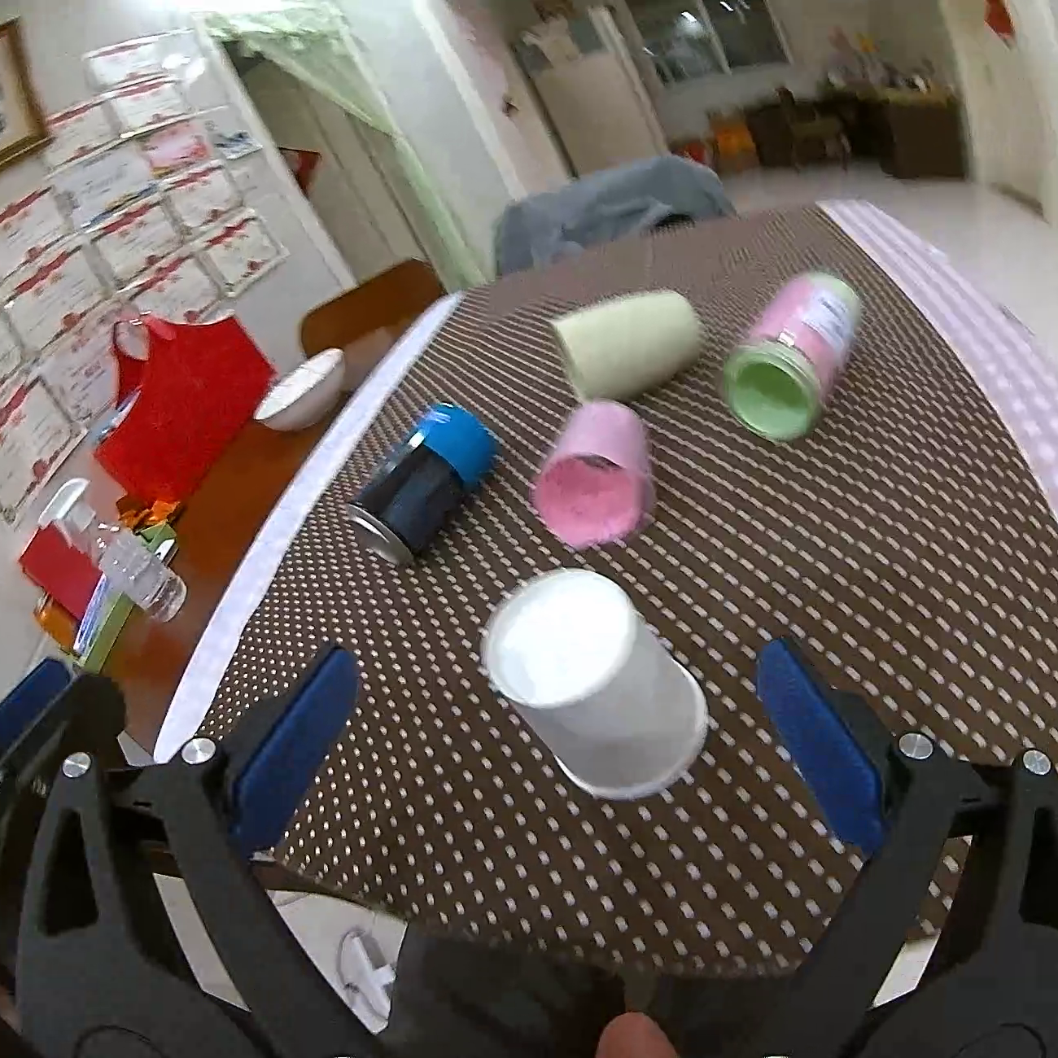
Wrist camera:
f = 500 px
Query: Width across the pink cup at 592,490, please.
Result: About 64 millimeters across.
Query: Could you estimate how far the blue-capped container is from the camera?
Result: 343 millimeters, roughly.
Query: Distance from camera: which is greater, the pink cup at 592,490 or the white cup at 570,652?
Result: The pink cup is farther.
